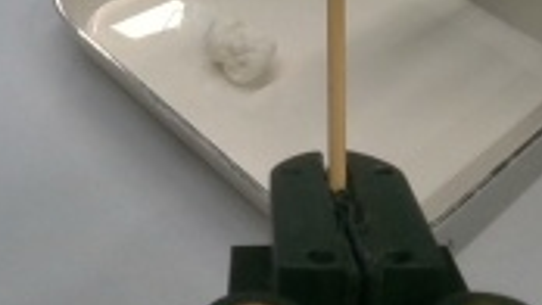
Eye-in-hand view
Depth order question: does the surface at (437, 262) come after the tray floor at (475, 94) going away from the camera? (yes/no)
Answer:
No
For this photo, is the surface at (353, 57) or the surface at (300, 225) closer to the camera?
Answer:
The surface at (300, 225)
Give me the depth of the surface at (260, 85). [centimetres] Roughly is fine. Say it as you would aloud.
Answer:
Twenty-two centimetres
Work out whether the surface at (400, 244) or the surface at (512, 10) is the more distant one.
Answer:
The surface at (512, 10)
